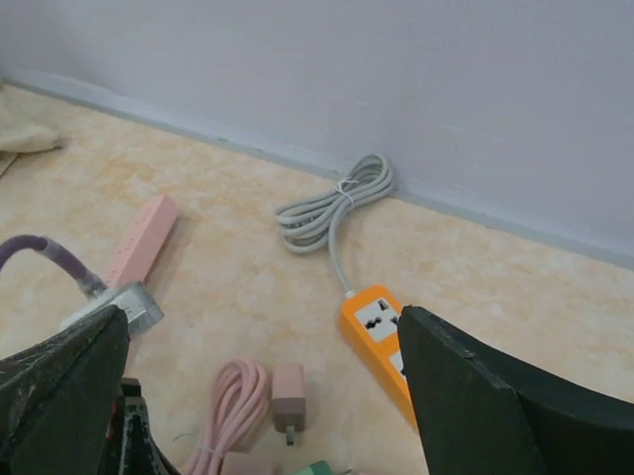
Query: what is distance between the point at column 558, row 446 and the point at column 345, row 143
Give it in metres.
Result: approx 0.566 m
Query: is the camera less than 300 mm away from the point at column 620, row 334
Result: No
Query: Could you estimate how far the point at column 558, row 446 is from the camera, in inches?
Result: Maybe 2.7 in.
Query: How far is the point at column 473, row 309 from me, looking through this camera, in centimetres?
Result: 50.3 cm or so.
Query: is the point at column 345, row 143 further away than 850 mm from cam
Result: No
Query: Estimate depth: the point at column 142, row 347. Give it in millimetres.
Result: 466 mm.
